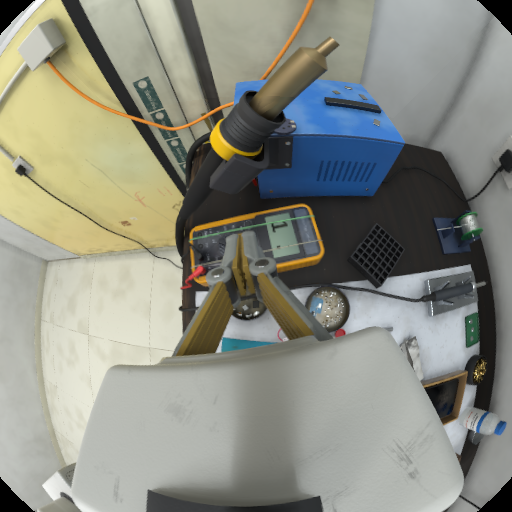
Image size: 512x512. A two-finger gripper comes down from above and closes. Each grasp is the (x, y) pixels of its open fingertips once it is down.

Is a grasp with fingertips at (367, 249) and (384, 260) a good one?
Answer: No

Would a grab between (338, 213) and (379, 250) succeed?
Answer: No

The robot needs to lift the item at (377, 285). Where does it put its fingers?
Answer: [[356, 237], [394, 273]]

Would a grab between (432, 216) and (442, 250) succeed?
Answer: No

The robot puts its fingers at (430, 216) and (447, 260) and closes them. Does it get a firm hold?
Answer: No

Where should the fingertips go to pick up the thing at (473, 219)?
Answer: [[458, 209], [471, 247]]

